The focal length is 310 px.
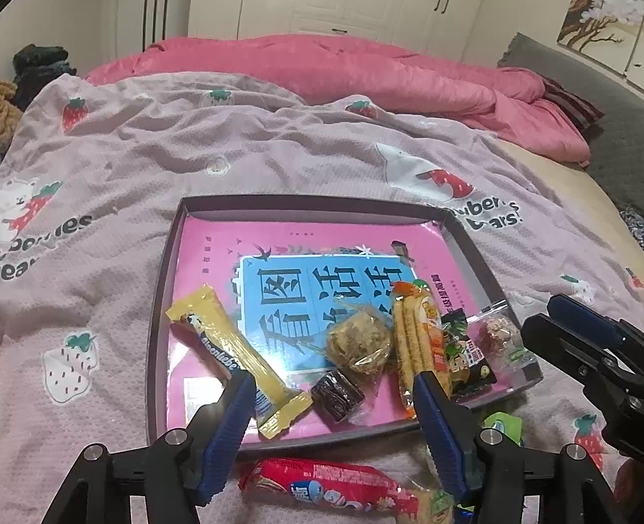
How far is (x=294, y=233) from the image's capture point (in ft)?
1.00

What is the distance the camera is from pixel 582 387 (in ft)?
0.69

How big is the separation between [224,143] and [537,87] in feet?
5.27

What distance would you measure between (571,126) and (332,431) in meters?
1.64

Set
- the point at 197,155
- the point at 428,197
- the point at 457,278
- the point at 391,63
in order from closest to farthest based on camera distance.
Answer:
1. the point at 457,278
2. the point at 197,155
3. the point at 428,197
4. the point at 391,63

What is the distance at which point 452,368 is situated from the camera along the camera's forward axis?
212 millimetres

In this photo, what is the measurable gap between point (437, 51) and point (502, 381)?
9.788 feet

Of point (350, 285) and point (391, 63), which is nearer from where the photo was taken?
point (350, 285)

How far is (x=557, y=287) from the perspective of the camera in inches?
12.38

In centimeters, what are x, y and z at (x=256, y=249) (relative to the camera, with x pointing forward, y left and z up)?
(28.1, 6.1, 1.2)

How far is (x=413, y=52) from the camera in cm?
121.8

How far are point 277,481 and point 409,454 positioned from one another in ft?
0.32

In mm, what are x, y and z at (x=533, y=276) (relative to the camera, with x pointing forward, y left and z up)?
(330, -274, -11)

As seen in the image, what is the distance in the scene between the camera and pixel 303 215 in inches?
12.47

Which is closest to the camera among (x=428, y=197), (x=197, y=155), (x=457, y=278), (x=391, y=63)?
(x=457, y=278)

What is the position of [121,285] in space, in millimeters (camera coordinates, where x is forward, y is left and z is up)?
(216, 167, -15)

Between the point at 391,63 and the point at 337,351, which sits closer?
the point at 337,351

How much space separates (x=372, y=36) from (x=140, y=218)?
264.2 centimetres

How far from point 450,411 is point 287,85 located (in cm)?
63.4

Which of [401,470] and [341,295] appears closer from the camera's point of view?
[401,470]

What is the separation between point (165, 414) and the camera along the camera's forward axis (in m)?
0.16

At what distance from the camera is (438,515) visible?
0.13 m

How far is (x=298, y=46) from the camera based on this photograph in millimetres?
677
